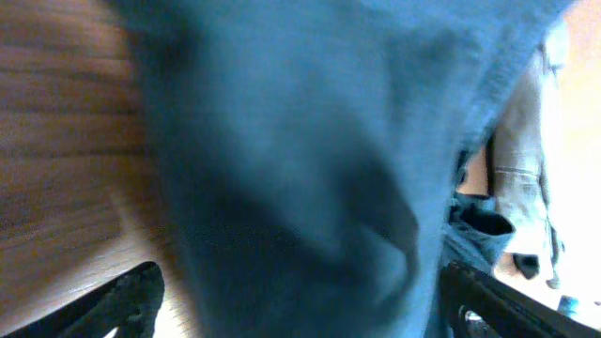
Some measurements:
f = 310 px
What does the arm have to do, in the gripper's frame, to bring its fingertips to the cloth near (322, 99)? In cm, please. 1 centimeter to the right, 4 centimeters up, 8 centimeters forward.
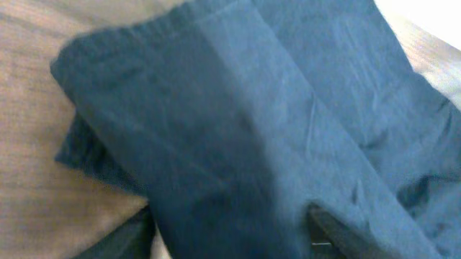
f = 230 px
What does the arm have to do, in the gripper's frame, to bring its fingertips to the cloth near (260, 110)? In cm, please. 2 centimeters to the right, 1 centimeter up, 8 centimeters forward.
